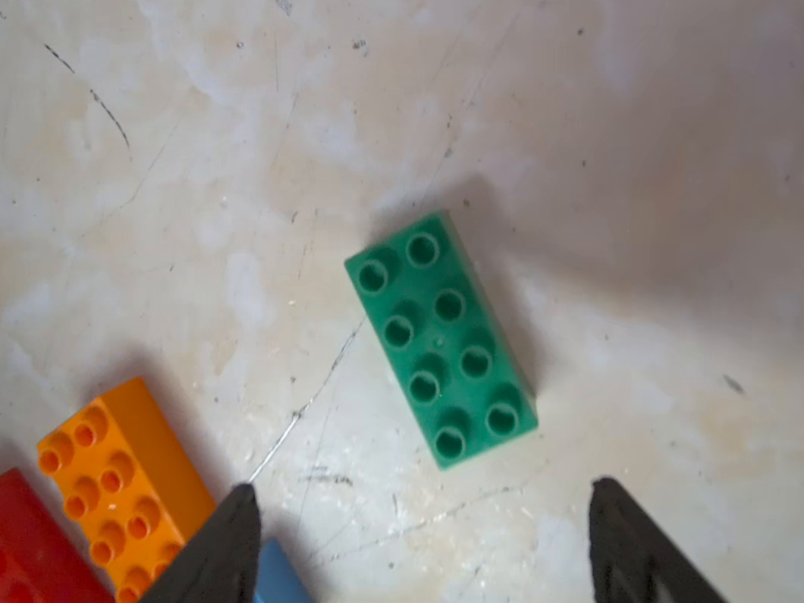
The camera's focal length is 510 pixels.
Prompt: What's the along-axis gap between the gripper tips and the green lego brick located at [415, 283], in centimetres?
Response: Approximately 6.6 cm

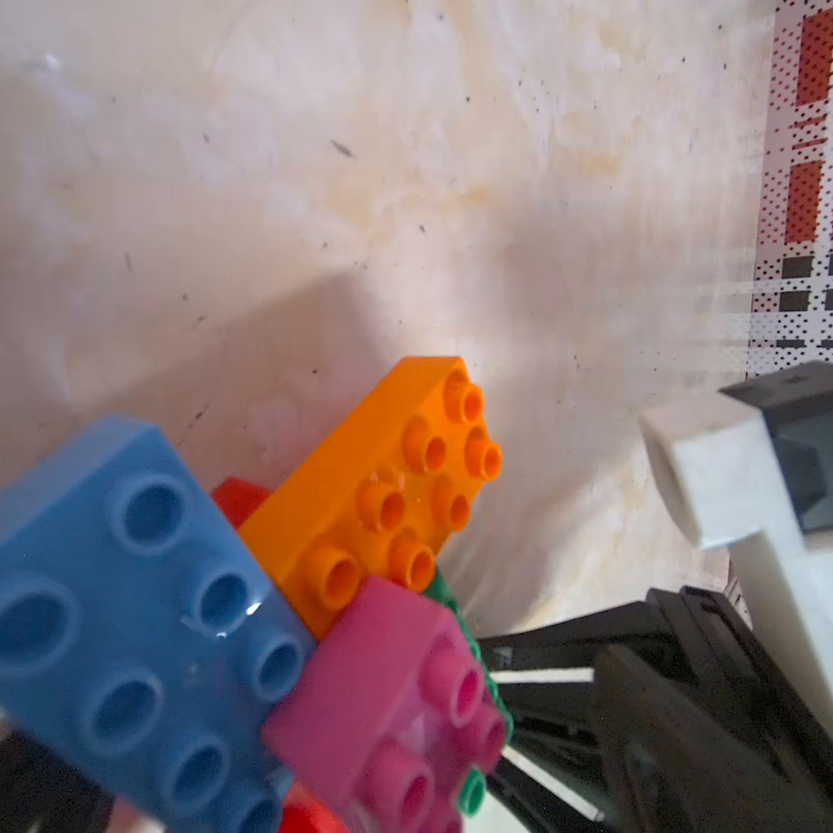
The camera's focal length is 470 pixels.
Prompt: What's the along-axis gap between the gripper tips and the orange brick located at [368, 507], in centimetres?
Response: Approximately 0.8 cm

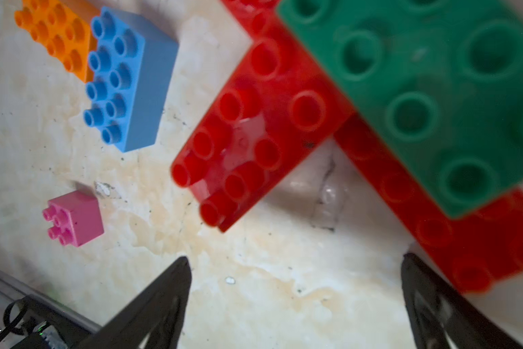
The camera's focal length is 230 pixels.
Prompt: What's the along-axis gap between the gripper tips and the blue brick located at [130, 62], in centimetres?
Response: Approximately 5.3 cm

